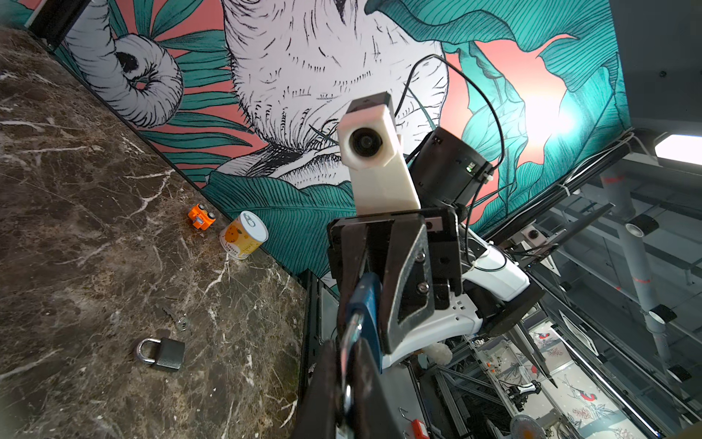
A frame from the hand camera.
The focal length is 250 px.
Q: Hooking the grey padlock and towing it leftward across the picture would take it which way, toward the centre or away from the centre?
A: away from the centre
Q: Suppose the picture were reflected as in a mirror. Where would the gripper sit relative to the grey padlock, right or left?
A: left
